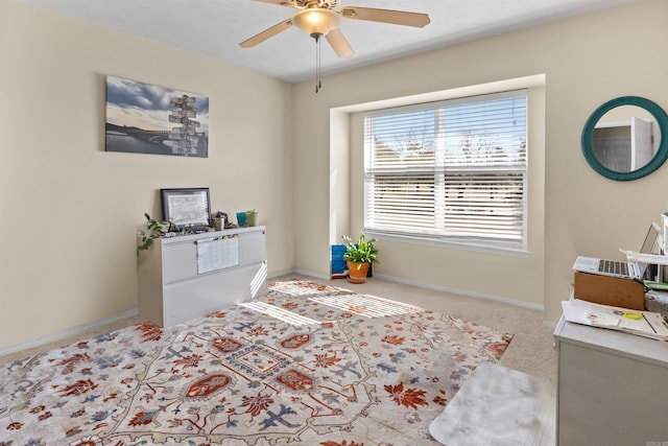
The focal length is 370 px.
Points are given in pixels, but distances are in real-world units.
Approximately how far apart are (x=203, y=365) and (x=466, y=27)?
3.52 meters

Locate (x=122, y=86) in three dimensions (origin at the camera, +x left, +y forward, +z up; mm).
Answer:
(1917, 3324, 1240)

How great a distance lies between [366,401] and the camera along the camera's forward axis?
7.07 feet

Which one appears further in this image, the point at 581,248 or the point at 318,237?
the point at 318,237

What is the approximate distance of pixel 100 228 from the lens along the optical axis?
3.30 meters

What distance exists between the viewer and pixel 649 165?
276 centimetres

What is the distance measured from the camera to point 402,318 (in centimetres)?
350

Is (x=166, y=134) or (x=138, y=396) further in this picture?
(x=166, y=134)

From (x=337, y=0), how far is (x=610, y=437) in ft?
7.67

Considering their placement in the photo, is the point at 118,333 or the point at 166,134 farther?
the point at 166,134

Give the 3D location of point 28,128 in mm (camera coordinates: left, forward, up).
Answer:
(2380, 2857, 732)

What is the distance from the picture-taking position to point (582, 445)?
1.38m

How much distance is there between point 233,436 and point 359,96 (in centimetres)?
378

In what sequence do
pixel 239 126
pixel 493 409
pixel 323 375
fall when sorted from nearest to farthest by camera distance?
pixel 493 409, pixel 323 375, pixel 239 126

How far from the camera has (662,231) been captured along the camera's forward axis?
7.39ft

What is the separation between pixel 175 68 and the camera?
3.76 m

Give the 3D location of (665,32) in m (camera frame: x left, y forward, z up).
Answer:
(-2.43, 2.69, 1.39)

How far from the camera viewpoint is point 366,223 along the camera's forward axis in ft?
16.7

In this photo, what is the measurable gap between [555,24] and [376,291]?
3121 millimetres

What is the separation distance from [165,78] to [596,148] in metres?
3.97

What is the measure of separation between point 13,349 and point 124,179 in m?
1.60

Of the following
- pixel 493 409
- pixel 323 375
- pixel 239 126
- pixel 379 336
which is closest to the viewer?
pixel 493 409

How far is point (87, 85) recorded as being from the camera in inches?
124
